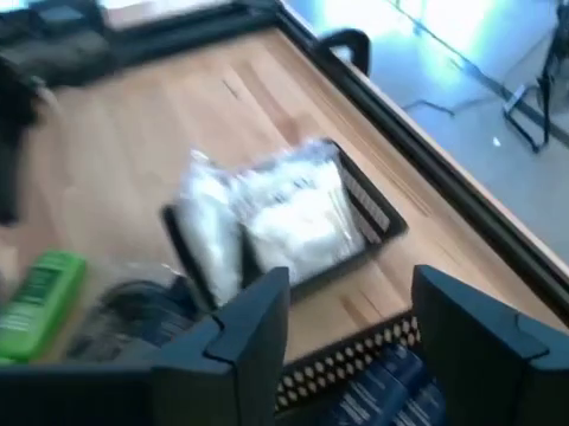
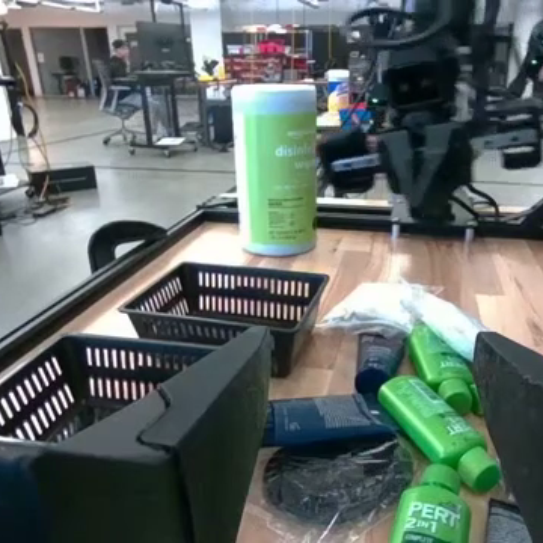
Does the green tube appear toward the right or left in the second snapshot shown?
Right.

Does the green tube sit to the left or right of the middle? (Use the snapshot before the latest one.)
Left.

